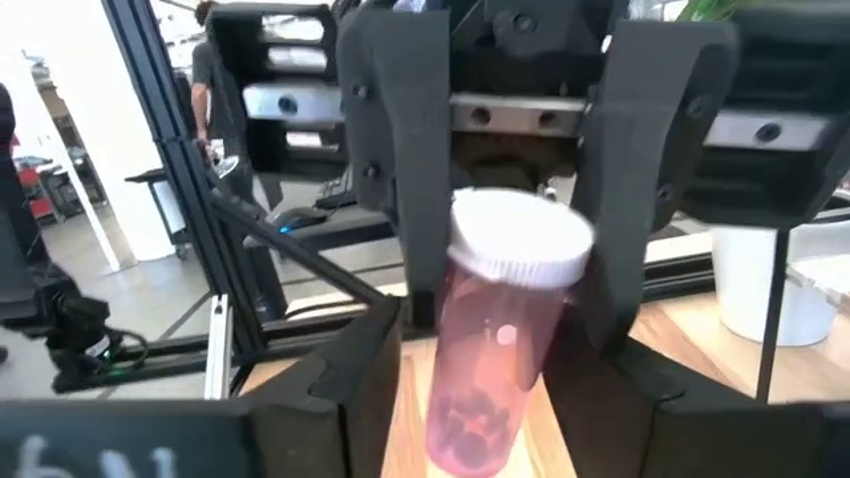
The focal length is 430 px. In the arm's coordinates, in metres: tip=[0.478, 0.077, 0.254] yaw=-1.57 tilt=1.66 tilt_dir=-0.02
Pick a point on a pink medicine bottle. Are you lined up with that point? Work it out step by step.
Pink medicine bottle: pixel (521, 243)
Going straight down, the gripper lands at: (472, 314)
Gap right in the picture ~ 0.011 m
Gap up in the picture ~ -0.025 m (measured parallel to the ground, though from here the point appears above the landing spot)
Picture right, in the arm's axes = (cos(yaw), sin(yaw)) = (cos(-1.57), sin(-1.57)) = (0.001, -1.000)
Picture up, in the arm's axes = (-sin(yaw), cos(yaw)) = (1.000, 0.001)
Move = gap right * picture right + gap up * picture up = 0.011 * (0.001, -1.000) + (-0.025) * (1.000, 0.001) = (-0.025, -0.011) m
Goal = tip + move = (0.478, 0.077) + (-0.025, -0.011) = (0.453, 0.066) m
Distance to move = sqrt((-0.025)**2 + (-0.011)**2) = 0.027 m
Lined up (within 0.02 m)? 0.027 >= 0.02, so no
